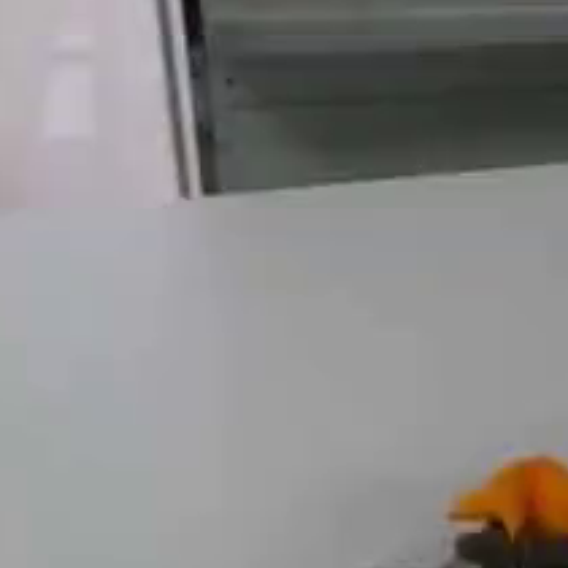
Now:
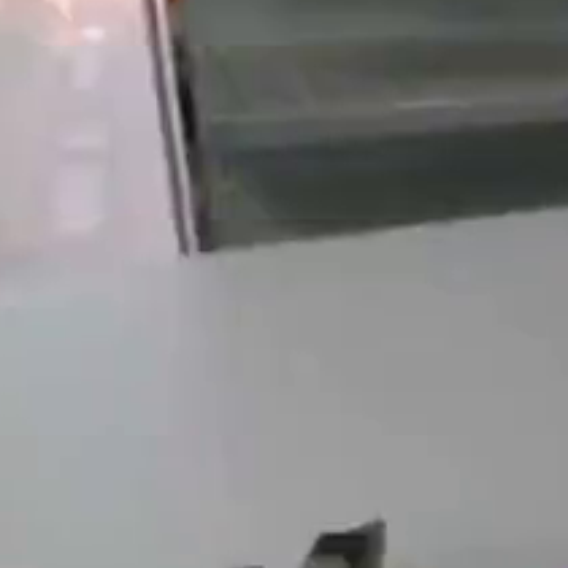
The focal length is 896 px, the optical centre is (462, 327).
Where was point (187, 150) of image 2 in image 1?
[190, 57]
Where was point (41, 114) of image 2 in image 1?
[20, 6]
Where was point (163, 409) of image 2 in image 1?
[153, 448]
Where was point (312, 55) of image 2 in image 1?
out of view
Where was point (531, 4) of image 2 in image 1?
out of view
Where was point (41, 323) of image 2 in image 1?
out of view
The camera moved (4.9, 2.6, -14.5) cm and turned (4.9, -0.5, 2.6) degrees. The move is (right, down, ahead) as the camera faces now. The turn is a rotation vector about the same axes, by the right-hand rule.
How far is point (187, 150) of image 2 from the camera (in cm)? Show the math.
In image 1: (190, 57)
Lens distortion: small
Without the rotation = (190, 57) rotated by (-4.9, 0.5, -2.6) degrees = (194, 151)
Disparity in x = 194 - 187 = 7 px, too small to triangulate
Estimated depth ~ 98.0 cm
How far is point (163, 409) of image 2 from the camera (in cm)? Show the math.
In image 1: (153, 448)
Lens distortion: small
Without the rotation = (153, 448) rotated by (-4.9, 0.5, -2.6) degrees = (164, 541)
Disparity in y = 541 - 409 = 132 px
Pixels from centre = 541 - 327 = 214 px
Depth = (focal length * move down - pixels from centre * move ahead) / disparity = (896 * 2.6 - 214 * (-14.5)) / 132 = (2329.6 - (-3103)) / 132 = 5432.6 / 132 = 41.2 cm
